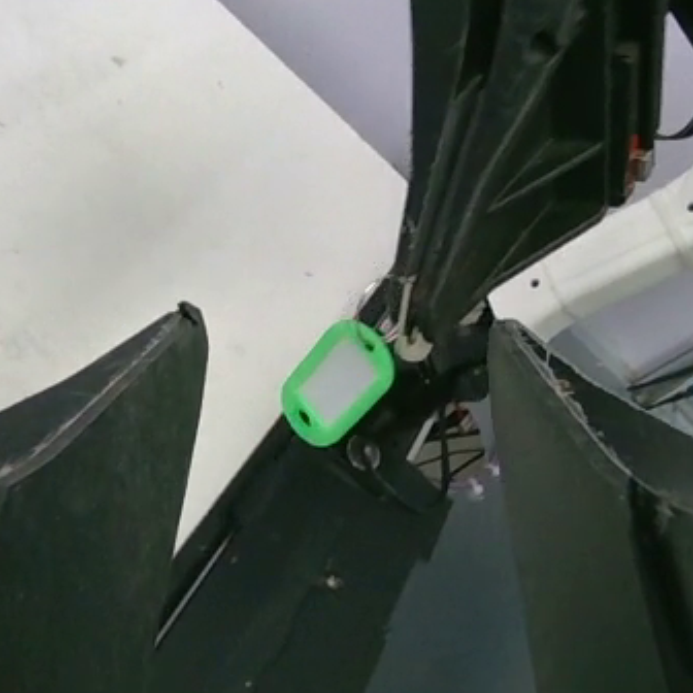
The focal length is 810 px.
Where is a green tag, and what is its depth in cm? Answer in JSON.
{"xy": [343, 378], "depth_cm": 20.9}
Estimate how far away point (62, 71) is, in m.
0.690
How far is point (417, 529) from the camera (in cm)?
64.3
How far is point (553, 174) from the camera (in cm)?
23.0
